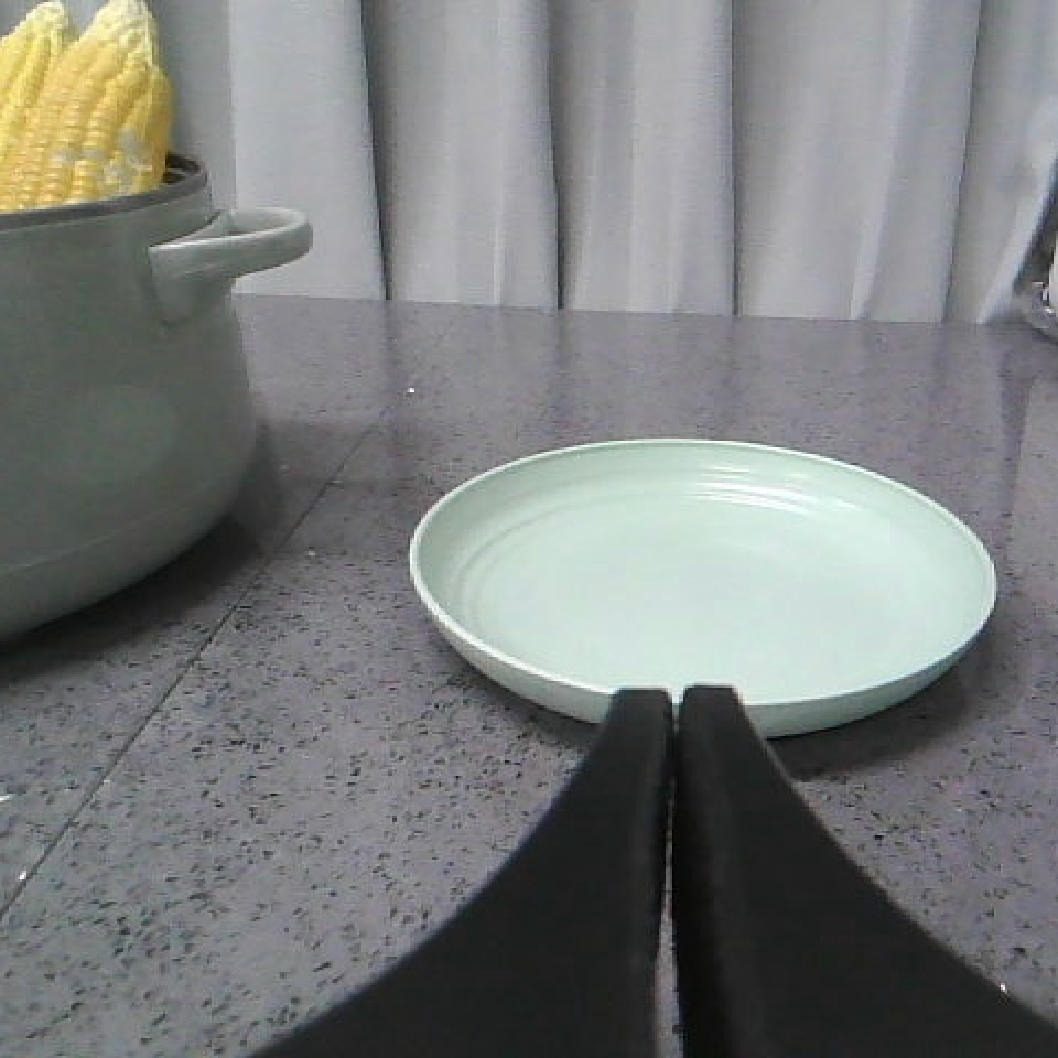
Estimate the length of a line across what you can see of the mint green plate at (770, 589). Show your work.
Actual span ≈ 18.7 cm
Endpoints: (412, 560), (989, 608)
Span in the image = √((989 − 412)² + (608 − 560)²) = 579 px
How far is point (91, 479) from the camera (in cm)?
33.4
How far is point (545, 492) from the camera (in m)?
0.437
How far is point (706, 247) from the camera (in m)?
0.784
